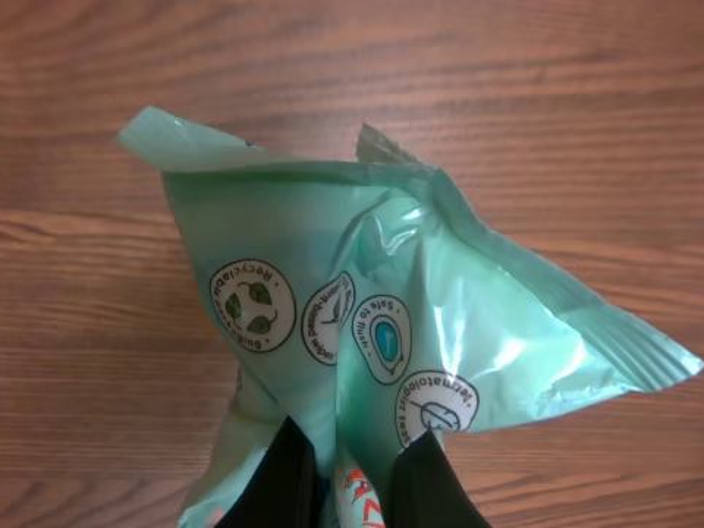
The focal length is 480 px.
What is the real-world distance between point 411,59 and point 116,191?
7.49 inches

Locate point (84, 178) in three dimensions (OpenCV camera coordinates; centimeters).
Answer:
(-15.3, -4.9, 26.8)

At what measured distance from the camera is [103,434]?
286mm

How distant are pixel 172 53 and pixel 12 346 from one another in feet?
0.637

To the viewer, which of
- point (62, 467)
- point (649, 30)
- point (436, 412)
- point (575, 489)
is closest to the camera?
point (436, 412)

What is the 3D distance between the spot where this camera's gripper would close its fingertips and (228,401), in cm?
22.0

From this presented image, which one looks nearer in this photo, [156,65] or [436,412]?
[436,412]

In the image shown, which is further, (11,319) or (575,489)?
(575,489)

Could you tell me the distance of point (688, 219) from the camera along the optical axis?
327mm

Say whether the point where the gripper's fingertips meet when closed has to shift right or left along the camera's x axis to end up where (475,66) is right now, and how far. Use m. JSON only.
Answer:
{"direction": "right", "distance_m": 0.079}

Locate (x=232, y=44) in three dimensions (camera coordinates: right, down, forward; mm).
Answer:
(-69, -126, 271)

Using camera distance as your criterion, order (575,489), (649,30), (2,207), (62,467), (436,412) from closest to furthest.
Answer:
1. (436,412)
2. (2,207)
3. (62,467)
4. (649,30)
5. (575,489)

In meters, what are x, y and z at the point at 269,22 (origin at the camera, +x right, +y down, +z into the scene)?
(-0.048, -0.139, 0.273)

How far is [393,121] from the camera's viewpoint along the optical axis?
0.290m

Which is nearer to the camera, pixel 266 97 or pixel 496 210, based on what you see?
pixel 266 97

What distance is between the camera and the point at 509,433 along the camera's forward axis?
326mm

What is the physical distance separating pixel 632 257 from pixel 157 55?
0.326m

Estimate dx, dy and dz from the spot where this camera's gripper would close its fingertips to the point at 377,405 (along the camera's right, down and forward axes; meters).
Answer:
(0.007, -0.014, -0.027)

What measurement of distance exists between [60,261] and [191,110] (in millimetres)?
116

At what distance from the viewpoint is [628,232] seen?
322mm

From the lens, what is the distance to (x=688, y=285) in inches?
13.10

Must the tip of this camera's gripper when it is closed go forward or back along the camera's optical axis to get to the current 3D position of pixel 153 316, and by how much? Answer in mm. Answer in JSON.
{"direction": "forward", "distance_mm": 187}

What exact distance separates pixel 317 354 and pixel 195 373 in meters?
0.244

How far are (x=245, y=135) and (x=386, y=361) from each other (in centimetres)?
23.7

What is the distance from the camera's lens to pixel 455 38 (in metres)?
0.289

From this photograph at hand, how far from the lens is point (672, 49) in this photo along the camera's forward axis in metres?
0.311

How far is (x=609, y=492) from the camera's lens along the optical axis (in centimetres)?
34.3
